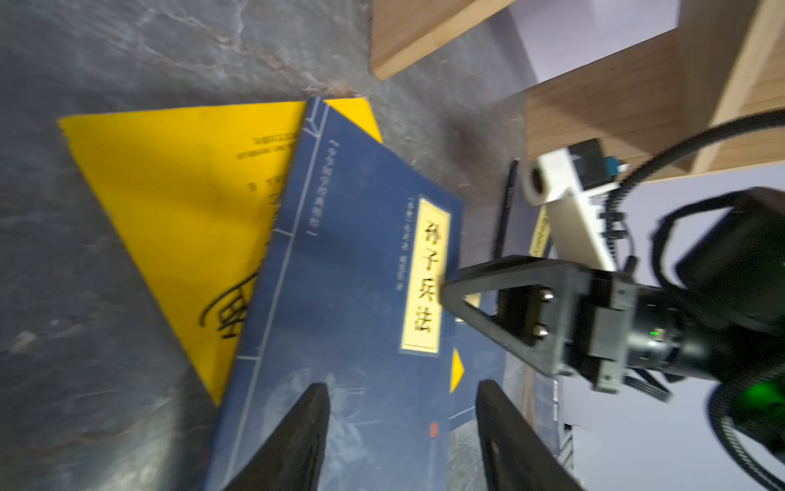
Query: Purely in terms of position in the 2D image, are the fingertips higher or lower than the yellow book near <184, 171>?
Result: In the 2D image, the fingertips appear lower than the yellow book near <184, 171>.
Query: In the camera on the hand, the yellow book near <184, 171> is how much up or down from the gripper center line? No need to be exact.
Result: 63 millimetres up in the tool frame.
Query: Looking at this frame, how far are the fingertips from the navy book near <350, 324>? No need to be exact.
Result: About 52 millimetres from the navy book near <350, 324>.
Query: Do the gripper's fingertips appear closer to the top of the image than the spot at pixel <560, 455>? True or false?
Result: True.
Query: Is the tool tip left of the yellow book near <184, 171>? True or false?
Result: False.
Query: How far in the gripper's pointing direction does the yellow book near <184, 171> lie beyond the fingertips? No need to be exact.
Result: Something like 44 millimetres.
